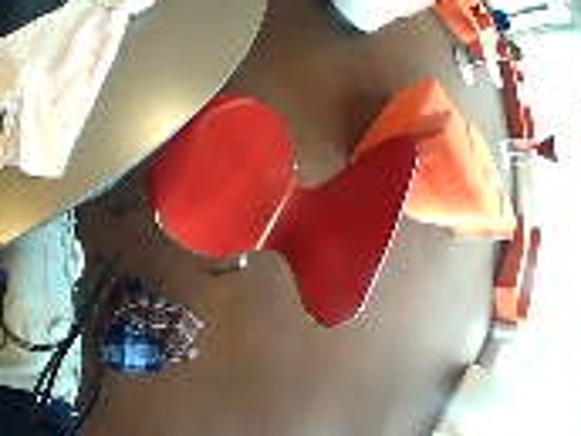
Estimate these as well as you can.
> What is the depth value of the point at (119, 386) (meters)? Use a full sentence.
The point at (119, 386) appears at a camera distance of 0.739 m.
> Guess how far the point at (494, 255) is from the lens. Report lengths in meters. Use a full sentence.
The camera sees the point at (494, 255) at a depth of 2.132 m.
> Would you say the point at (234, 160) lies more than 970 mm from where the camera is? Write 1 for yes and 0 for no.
0
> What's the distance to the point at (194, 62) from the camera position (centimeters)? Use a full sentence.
The point at (194, 62) appears at a camera distance of 32.3 cm.
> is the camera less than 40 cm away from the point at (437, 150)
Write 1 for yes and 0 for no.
0
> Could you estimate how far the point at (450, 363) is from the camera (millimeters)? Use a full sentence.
In camera coordinates, the point at (450, 363) has a depth of 1640 mm.
